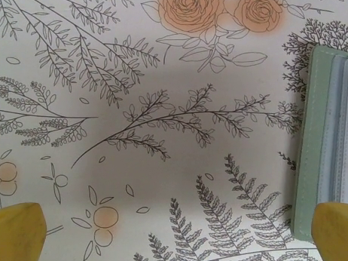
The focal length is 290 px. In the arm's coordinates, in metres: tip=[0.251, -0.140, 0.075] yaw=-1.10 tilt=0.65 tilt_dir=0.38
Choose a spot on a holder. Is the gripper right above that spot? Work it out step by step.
Holder: at (310, 144)
Going straight down, the gripper lands at: (181, 195)
Offset right in the picture ≈ 0.070 m
Offset up in the picture ≈ 0.026 m
Picture right, in the arm's axes = (cos(yaw), sin(yaw)) = (cos(-1.10), sin(-1.10)) = (0.454, -0.891)
Picture up, in the arm's axes = (-sin(yaw), cos(yaw)) = (0.891, 0.454)
Move = offset right * picture right + offset up * picture up = 0.070 * (0.454, -0.891) + 0.026 * (0.891, 0.454) = (0.055, -0.051) m
Target = tip + move = (0.251, -0.140) + (0.055, -0.051) = (0.306, -0.191) m
Length of the move = sqrt(0.055^2 + (-0.051)^2) = 0.075 m
Lined up (within 0.02 m)? 0.075 >= 0.02, so no
